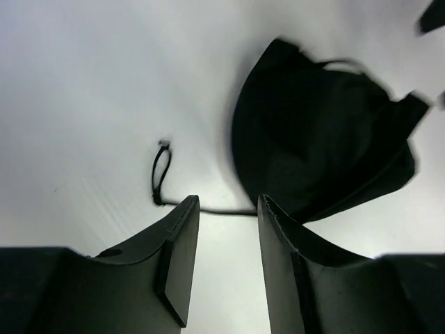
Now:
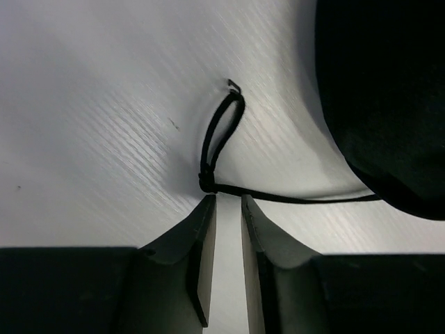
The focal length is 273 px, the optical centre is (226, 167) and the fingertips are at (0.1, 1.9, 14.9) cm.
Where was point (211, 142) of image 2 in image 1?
[157, 175]
